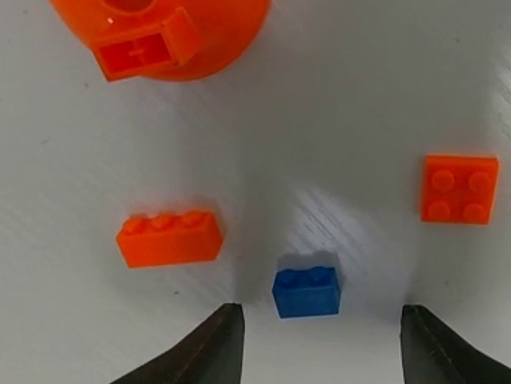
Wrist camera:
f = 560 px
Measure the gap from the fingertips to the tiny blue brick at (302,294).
1.1 cm
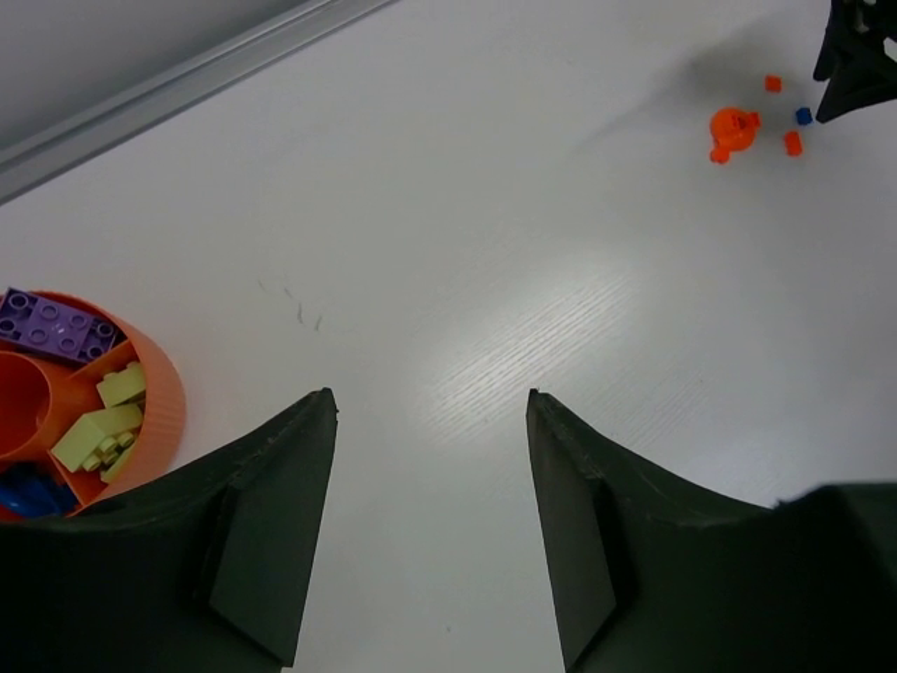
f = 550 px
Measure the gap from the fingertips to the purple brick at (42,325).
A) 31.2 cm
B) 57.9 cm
A)
